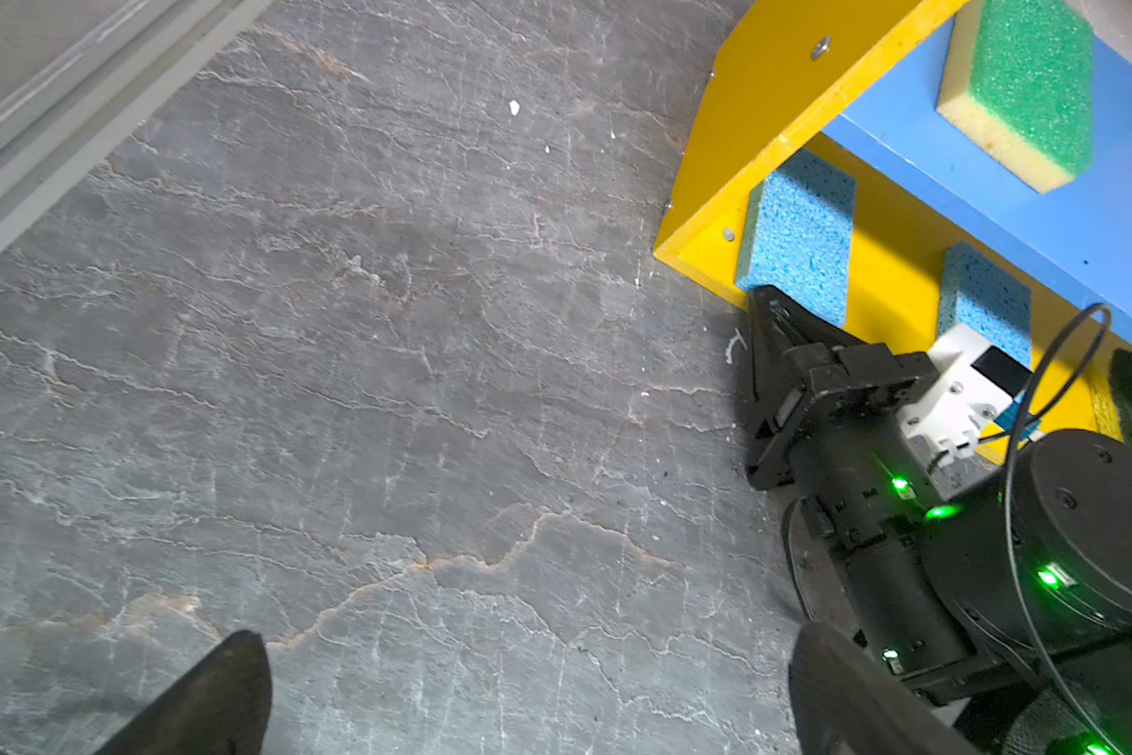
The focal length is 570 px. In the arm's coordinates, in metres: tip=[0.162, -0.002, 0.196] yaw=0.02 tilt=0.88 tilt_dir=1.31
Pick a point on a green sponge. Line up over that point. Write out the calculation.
Green sponge: at (1018, 77)
Going straight down, the gripper lands at: (395, 613)
Gap right in the picture: about 0.252 m
Gap up in the picture: about 0.217 m
Picture right, in the arm's axes = (cos(yaw), sin(yaw)) = (cos(0.02), sin(0.02)) = (1.000, 0.020)
Picture up, in the arm's axes = (-sin(yaw), cos(yaw)) = (-0.020, 1.000)
Move = gap right * picture right + gap up * picture up = 0.252 * (1.000, 0.020) + 0.217 * (-0.020, 1.000) = (0.248, 0.222) m
Goal = tip + move = (0.162, -0.002) + (0.248, 0.222) = (0.410, 0.220) m
Distance to move = sqrt(0.248^2 + 0.222^2) = 0.333 m
Lined up before moving (within 0.02 m)? 0.333 >= 0.02, so no
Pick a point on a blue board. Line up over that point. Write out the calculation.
Blue board: at (1086, 239)
Going straight down, the gripper lands at: (395, 613)
Gap right in the picture: about 0.309 m
Gap up in the picture: about 0.158 m
Picture right, in the arm's axes = (cos(yaw), sin(yaw)) = (cos(0.02), sin(0.02)) = (1.000, 0.020)
Picture up, in the arm's axes = (-sin(yaw), cos(yaw)) = (-0.020, 1.000)
Move = gap right * picture right + gap up * picture up = 0.309 * (1.000, 0.020) + 0.158 * (-0.020, 1.000) = (0.306, 0.164) m
Goal = tip + move = (0.162, -0.002) + (0.306, 0.164) = (0.468, 0.162) m
Distance to move = sqrt(0.306^2 + 0.164^2) = 0.347 m
Lined up before moving (within 0.02 m)? 0.347 >= 0.02, so no
